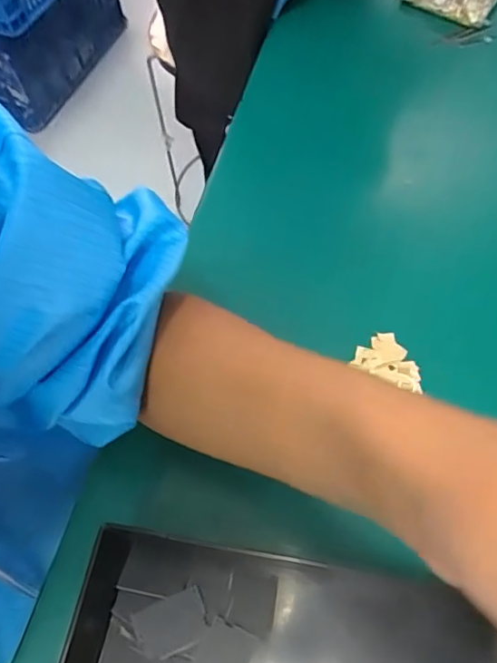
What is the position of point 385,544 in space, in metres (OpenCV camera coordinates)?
(0.093, 0.145, 0.329)

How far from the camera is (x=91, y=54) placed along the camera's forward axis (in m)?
1.696

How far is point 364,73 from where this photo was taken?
71.8cm

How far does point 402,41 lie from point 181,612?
2.142 ft

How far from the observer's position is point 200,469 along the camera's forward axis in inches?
15.12

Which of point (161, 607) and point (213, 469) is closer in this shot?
point (161, 607)

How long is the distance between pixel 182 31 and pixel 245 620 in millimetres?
641

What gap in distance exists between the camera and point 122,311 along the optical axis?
25.5 cm

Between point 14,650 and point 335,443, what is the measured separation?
321 mm

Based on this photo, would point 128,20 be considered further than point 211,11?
Yes

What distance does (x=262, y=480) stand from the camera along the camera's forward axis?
37.2 cm

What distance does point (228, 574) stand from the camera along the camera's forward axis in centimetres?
31.3

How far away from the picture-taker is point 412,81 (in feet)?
2.227

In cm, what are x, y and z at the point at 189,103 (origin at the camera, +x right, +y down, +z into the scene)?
(-6.5, -25.6, 63.1)

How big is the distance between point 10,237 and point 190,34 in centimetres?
52.1

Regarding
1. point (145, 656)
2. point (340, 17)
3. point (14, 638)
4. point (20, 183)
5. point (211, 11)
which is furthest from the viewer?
point (340, 17)

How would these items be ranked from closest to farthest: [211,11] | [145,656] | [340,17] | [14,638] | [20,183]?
[20,183] → [145,656] → [14,638] → [211,11] → [340,17]

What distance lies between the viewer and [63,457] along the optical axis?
409mm

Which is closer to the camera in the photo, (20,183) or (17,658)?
(20,183)

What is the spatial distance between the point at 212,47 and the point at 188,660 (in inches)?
25.08

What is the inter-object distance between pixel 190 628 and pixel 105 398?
15.5 centimetres

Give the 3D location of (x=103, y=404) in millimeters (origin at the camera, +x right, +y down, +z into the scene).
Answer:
(-72, 38, 261)

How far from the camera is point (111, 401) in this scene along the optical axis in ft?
0.851
